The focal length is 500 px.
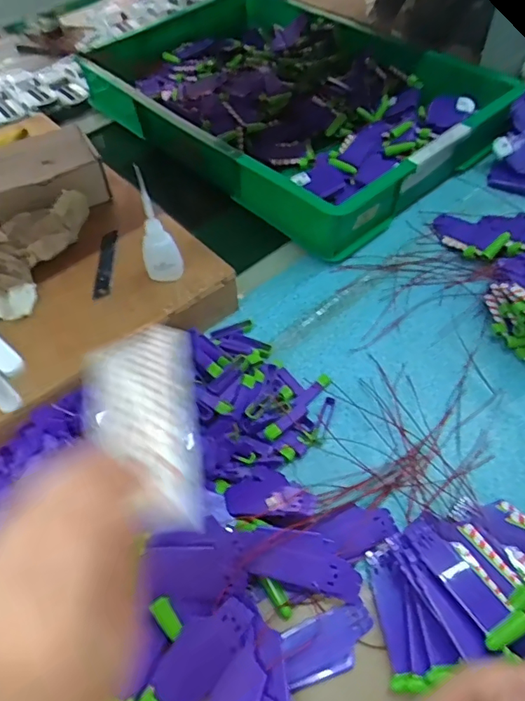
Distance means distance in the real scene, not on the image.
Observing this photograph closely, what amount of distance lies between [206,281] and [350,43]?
468 millimetres

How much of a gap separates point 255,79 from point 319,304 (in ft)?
1.23

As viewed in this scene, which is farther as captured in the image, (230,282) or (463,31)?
(463,31)

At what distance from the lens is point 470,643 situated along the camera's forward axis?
1.084 feet

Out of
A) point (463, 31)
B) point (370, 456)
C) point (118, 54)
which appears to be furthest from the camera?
point (118, 54)

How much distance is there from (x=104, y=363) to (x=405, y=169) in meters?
0.39

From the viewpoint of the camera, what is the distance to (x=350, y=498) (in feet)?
1.38

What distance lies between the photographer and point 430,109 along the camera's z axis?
637 millimetres

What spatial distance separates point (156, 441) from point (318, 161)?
1.629ft

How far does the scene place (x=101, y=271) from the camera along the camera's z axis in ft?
1.65

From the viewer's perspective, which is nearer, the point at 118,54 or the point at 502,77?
the point at 502,77

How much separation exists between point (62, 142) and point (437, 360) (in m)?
0.46

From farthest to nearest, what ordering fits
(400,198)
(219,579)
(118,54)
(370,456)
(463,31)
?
(118,54) → (463,31) → (400,198) → (370,456) → (219,579)

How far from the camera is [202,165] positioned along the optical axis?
655 mm

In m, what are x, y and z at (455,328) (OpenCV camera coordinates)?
(0.197, -0.022, 0.517)

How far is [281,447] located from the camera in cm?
44.6

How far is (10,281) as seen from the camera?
48.1 cm

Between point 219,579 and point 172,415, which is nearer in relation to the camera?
point 172,415

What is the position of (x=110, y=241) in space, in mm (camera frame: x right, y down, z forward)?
(-162, -116, 531)

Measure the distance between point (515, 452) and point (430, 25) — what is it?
66.3 cm

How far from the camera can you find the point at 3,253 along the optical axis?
48.2 cm

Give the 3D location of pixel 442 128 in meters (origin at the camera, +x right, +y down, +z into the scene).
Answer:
(0.216, -0.265, 0.604)

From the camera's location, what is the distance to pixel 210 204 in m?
0.69
